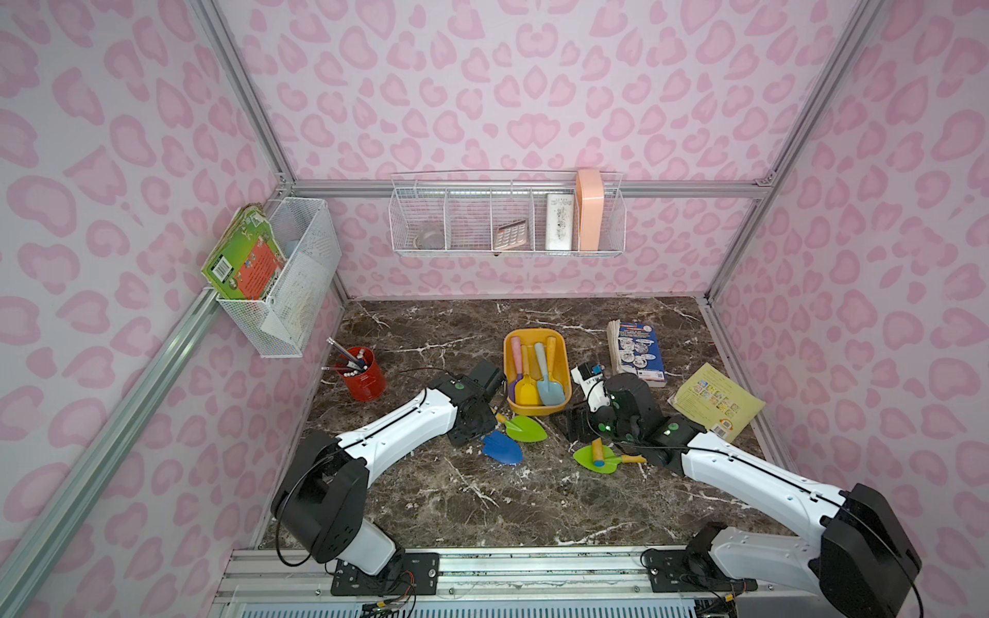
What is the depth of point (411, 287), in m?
1.250
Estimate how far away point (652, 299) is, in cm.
123.1
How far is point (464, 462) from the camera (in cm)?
90.0
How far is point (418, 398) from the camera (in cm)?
58.3
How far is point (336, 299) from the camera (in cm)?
123.9
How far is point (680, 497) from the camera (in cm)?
84.2
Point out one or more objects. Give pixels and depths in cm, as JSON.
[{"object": "red pen cup", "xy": [357, 365], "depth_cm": 97.1}]
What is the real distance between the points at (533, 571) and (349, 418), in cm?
55.6
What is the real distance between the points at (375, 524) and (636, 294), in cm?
100.0
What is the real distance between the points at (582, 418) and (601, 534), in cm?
27.8
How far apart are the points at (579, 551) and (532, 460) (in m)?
0.207
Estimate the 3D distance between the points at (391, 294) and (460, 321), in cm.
26.9
